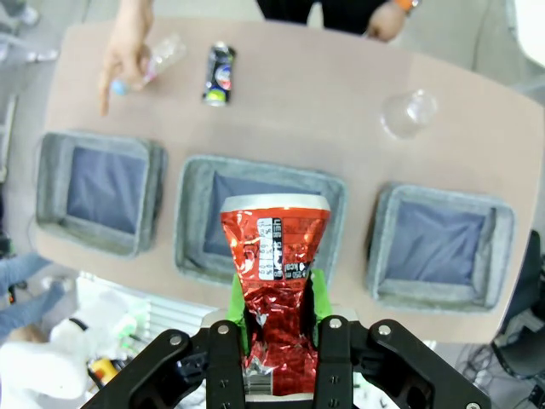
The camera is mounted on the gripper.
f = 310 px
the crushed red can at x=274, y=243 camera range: 13.2 cm
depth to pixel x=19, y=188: 161.1 cm
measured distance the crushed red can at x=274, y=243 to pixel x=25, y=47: 247.1 cm
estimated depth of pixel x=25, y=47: 145.1 cm
